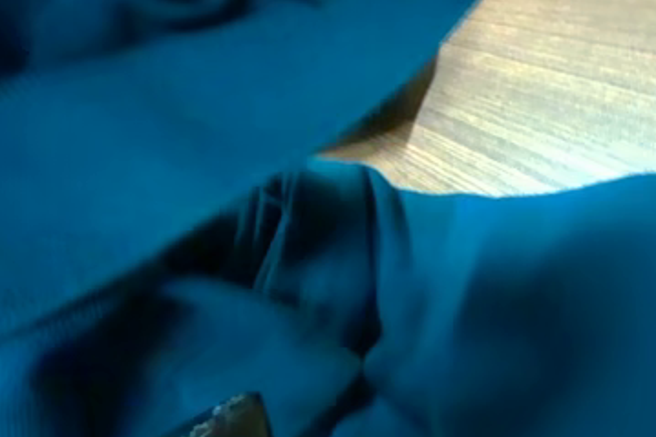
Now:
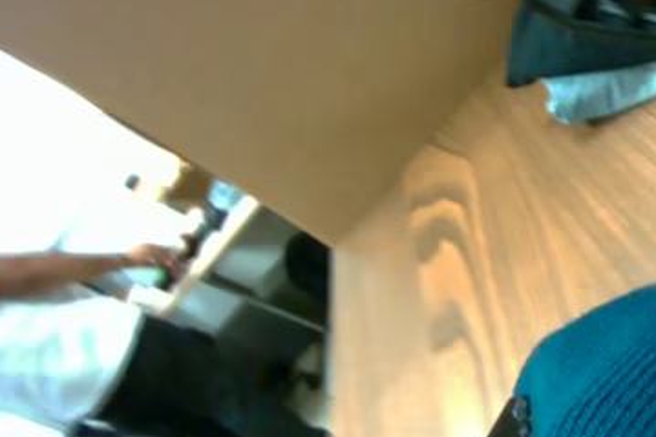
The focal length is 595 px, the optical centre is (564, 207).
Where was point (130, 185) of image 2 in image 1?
out of view
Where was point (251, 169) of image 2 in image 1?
out of view
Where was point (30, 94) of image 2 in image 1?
out of view
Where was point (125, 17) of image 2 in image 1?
out of view
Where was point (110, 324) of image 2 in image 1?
out of view
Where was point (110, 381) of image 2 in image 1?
out of view
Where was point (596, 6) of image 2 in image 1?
moved
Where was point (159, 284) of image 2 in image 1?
out of view
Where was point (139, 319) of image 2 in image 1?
out of view
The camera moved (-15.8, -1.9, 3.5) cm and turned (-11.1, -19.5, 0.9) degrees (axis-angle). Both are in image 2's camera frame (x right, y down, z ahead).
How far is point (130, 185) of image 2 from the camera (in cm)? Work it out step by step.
Match in image 1: out of view, so can't triangulate
Estimated depth ≈ 217.8 cm
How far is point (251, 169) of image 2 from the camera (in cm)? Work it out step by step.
Match in image 1: out of view, so can't triangulate
Estimated depth ≈ 71.2 cm
